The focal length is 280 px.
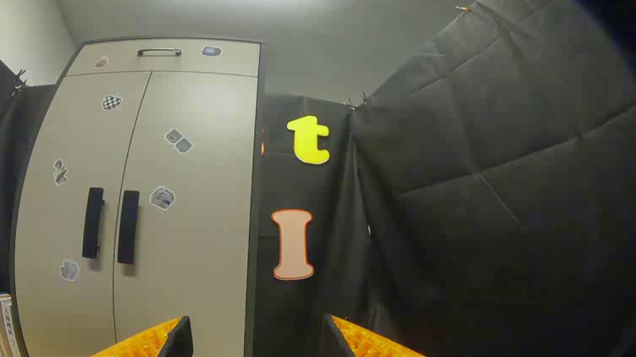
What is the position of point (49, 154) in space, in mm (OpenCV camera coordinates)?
(-560, -83, 370)

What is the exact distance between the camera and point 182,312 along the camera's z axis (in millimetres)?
368

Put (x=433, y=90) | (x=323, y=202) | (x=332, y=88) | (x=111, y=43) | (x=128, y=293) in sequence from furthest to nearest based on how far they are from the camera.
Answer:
(x=332, y=88) → (x=323, y=202) → (x=433, y=90) → (x=111, y=43) → (x=128, y=293)

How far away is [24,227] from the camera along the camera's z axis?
30.2cm

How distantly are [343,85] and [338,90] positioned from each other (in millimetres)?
60

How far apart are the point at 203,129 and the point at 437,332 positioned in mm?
771

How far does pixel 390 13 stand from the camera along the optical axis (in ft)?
4.683

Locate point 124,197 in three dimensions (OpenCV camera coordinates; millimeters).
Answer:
(-337, 31, 389)

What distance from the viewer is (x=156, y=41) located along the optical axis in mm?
549

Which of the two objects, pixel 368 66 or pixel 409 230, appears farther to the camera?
pixel 368 66

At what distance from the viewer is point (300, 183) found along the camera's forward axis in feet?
3.530

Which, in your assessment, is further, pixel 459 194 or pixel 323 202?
pixel 323 202

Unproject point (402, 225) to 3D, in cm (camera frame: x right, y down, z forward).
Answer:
(26.2, 15.3, 79.2)

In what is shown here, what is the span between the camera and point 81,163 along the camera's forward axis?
0.389 m

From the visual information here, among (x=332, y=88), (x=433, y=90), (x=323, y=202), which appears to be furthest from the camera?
(x=332, y=88)

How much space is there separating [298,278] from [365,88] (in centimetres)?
119.1

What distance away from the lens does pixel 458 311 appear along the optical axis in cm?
51.6

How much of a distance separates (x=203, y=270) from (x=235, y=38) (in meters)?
0.645

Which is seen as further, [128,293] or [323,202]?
[323,202]

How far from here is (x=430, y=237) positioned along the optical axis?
670 mm

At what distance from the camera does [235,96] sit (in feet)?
1.779

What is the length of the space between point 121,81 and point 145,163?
0.271 metres

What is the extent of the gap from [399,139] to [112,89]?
84.3 cm
